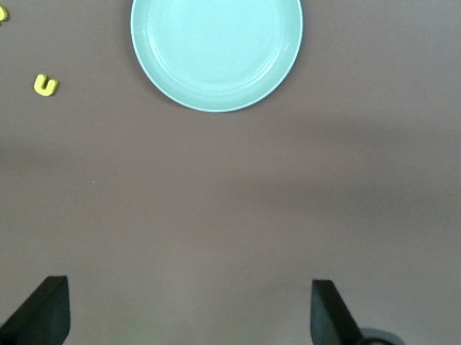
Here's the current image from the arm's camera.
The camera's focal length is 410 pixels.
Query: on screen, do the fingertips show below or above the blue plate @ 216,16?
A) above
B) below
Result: B
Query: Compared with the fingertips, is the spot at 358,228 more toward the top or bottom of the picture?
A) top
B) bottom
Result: A
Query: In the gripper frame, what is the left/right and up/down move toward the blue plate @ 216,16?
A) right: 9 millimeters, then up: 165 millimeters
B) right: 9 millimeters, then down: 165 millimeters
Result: A
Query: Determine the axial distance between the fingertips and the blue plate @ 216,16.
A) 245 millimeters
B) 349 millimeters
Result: B
